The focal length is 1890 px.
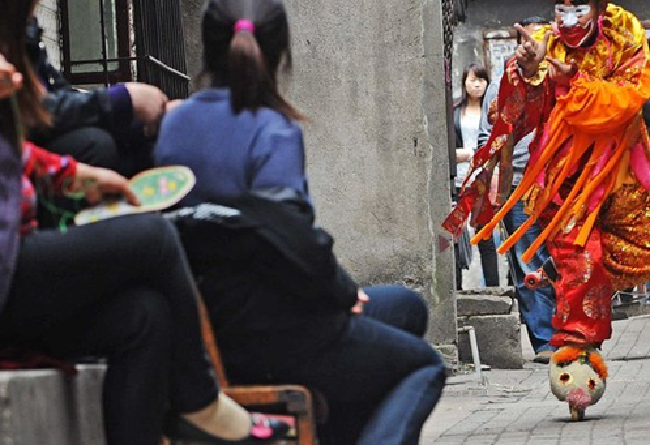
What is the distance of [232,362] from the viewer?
543 centimetres

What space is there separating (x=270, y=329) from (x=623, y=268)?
4.17 meters

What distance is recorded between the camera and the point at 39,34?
19.2 feet

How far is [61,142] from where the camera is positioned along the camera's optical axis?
5.30 m

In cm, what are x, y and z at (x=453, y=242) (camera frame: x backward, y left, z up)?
(-1130, -77, -12)

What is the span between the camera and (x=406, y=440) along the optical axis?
542 cm

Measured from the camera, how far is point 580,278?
913cm

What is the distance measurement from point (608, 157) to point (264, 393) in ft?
14.1

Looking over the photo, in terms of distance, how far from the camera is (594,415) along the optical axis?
9133mm

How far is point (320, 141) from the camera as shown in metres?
11.9

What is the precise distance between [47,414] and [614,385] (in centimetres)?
652

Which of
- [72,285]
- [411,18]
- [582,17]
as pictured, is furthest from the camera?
[411,18]

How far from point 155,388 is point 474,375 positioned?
7.09m

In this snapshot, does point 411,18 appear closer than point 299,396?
No

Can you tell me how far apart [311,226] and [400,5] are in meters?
6.82

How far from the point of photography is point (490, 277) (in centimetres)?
1652

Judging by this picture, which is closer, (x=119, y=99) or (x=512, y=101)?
(x=119, y=99)

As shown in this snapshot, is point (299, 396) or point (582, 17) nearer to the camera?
point (299, 396)

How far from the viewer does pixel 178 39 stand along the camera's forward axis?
451 inches

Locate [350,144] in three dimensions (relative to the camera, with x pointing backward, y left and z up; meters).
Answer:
(-11.88, -0.16, 0.49)

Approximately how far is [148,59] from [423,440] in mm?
3064

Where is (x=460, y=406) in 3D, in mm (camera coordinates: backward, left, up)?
(-10038, -717, -976)

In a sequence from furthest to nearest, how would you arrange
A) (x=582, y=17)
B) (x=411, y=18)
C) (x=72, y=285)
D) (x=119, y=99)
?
(x=411, y=18)
(x=582, y=17)
(x=119, y=99)
(x=72, y=285)
